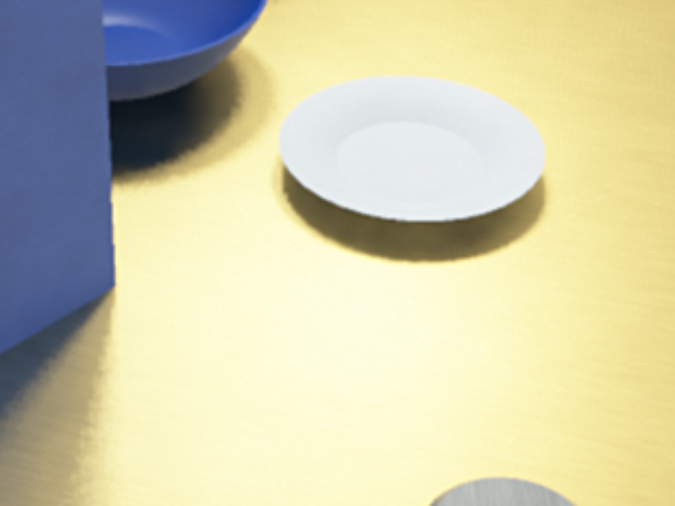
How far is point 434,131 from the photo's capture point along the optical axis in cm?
83.8

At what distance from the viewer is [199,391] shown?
0.665 metres

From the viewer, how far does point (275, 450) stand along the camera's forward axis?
638 millimetres

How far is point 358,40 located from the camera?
927mm
